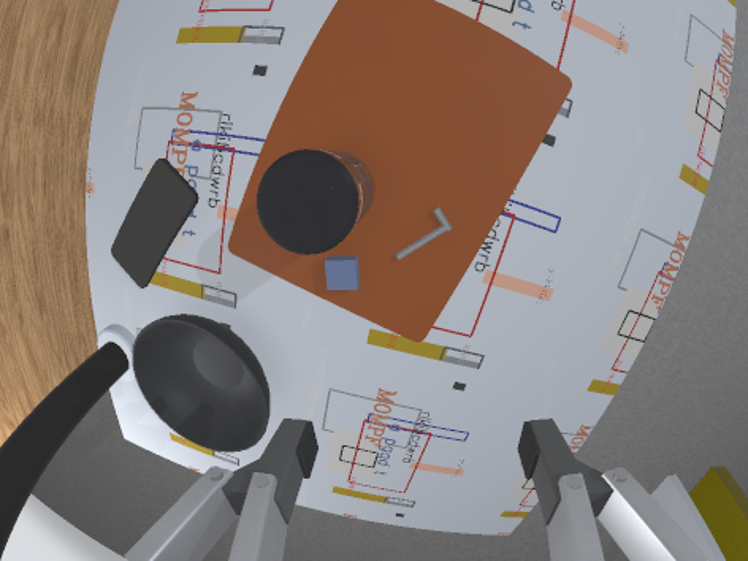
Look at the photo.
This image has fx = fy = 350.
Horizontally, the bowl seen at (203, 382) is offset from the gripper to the left.
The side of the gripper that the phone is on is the left.
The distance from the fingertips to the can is 0.172 meters.
